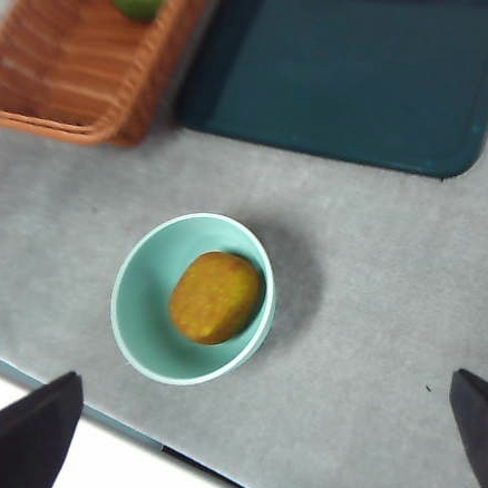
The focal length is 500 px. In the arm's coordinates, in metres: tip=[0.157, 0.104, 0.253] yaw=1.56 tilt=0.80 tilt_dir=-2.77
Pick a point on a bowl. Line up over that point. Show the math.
Bowl: pixel (152, 344)
Going straight down, the gripper lands at: (395, 431)
Error right in the image ~ -0.162 m
Error up in the image ~ 0.057 m
Image right, in the arm's axes = (cos(yaw), sin(yaw)) = (cos(1.56), sin(1.56)) = (0.011, 1.000)
Image up, in the arm's axes = (-sin(yaw), cos(yaw)) = (-1.000, 0.011)
Move = error right * image right + error up * image up = -0.162 * (0.011, 1.000) + 0.057 * (-1.000, 0.011) = (-0.059, -0.161) m
Target = tip + move = (0.157, 0.104) + (-0.059, -0.161) = (0.098, -0.057) m
Length of the move = sqrt((-0.059)**2 + (-0.161)**2) = 0.171 m
Lined up already (within 0.02 m)? 0.171 >= 0.02, so no
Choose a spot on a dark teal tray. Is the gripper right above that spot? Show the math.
Dark teal tray: pixel (374, 83)
Going straight down, the gripper lands at: (395, 431)
Error right in the image ~ 0.007 m, ignoring height (the point only appears left of the landing spot because of the viewpoint)
Error up in the image ~ 0.265 m
Image right, in the arm's axes = (cos(yaw), sin(yaw)) = (cos(1.56), sin(1.56)) = (0.011, 1.000)
Image up, in the arm's axes = (-sin(yaw), cos(yaw)) = (-1.000, 0.011)
Move = error right * image right + error up * image up = 0.007 * (0.011, 1.000) + 0.265 * (-1.000, 0.011) = (-0.265, 0.010) m
Target = tip + move = (0.157, 0.104) + (-0.265, 0.010) = (-0.108, 0.114) m
Length of the move = sqrt((-0.265)**2 + 0.010**2) = 0.265 m
Lined up (within 0.02 m)? 0.265 >= 0.02, so no
